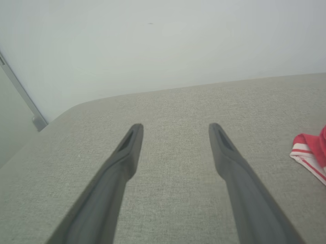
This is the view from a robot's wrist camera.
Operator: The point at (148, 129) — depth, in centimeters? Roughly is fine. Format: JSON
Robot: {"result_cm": 31}
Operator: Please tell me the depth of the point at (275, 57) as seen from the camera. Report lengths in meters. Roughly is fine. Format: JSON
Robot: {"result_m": 0.54}
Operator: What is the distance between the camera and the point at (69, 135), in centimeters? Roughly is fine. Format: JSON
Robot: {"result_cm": 37}
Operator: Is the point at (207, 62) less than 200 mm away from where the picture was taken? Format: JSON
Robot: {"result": false}
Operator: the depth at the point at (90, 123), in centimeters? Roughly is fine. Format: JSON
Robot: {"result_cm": 39}
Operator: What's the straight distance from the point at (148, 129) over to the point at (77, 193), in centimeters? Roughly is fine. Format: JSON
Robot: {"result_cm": 14}
